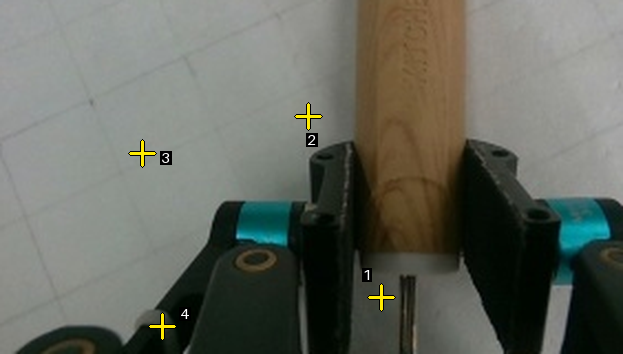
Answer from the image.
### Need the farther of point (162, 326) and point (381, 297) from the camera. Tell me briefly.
Point (381, 297) is the more distant one.

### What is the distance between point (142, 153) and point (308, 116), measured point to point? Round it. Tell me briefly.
About 4 centimeters.

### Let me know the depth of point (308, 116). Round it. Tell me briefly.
The depth is 11 centimeters.

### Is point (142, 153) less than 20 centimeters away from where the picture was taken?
yes

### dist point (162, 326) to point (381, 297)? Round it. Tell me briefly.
Roughly 6 centimeters in a straight line.

